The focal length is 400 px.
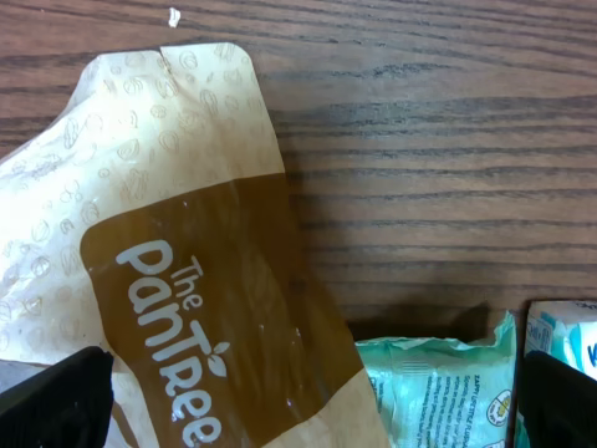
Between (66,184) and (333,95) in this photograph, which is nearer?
(66,184)

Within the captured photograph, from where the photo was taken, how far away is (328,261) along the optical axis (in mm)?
156

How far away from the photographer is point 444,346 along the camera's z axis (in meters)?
0.131

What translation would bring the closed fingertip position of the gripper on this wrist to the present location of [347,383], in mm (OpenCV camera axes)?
(9, 13, 25)

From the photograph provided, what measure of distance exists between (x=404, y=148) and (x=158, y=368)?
0.354ft

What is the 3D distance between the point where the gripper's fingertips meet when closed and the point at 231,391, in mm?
30

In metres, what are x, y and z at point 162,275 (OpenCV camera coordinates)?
(-0.036, 0.014, 0.110)

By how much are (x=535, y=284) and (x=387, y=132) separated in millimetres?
84

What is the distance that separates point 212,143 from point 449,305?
108 millimetres

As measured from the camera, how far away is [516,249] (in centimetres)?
15.1

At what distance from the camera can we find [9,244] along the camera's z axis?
0.373ft

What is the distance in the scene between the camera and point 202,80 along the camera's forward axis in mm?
123

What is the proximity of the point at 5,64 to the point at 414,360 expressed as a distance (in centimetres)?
17.5

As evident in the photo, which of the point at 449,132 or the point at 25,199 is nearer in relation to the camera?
the point at 25,199

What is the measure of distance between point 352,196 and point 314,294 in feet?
0.152

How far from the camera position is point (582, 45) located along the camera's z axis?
0.138 meters

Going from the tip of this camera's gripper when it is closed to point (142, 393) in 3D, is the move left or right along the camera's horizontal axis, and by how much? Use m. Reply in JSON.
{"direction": "left", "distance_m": 0.048}

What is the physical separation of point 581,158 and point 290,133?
0.110 metres

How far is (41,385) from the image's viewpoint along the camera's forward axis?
0.249ft

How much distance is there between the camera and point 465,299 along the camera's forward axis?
0.156 meters

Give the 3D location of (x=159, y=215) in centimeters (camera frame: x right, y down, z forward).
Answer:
(-3.7, -0.2, 11.2)

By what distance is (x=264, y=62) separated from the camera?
14.5cm

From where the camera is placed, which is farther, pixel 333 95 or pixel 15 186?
pixel 333 95

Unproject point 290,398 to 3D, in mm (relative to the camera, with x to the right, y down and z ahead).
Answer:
(-2, 49, 114)

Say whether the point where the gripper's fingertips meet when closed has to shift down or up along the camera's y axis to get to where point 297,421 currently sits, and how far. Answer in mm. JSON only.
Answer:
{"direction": "down", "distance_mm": 21}
